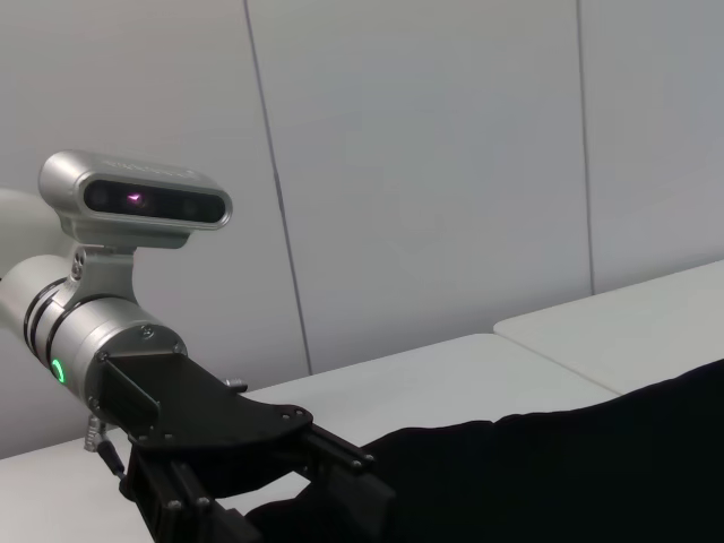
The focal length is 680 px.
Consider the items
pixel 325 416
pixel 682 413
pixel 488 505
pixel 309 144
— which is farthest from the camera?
pixel 309 144

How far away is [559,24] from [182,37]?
0.433 m

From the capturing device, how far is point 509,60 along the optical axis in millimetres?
811

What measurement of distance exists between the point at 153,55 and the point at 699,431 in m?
0.612

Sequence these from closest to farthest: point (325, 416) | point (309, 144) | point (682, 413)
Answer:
point (682, 413)
point (325, 416)
point (309, 144)

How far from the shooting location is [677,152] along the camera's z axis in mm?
903

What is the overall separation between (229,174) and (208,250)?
88mm

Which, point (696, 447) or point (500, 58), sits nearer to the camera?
point (696, 447)

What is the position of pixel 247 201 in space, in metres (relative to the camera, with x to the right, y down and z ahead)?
(-0.136, -0.081, 0.771)

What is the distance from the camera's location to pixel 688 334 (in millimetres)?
716

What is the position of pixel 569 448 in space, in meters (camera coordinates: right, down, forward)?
(0.151, 0.131, 0.517)

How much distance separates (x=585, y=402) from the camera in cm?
60.4

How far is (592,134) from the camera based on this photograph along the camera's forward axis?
34.00 inches

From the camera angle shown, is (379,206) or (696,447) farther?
(379,206)

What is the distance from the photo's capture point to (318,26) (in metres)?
0.746

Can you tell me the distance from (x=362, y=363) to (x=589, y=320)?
0.268 m

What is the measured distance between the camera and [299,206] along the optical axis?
2.583ft

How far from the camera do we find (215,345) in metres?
0.794

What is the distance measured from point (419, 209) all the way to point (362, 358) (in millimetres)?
196

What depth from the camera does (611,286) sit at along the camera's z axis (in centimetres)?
92.7

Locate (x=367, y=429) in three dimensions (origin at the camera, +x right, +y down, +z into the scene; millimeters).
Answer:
(-1, 139, 613)

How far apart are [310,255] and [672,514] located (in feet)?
1.585
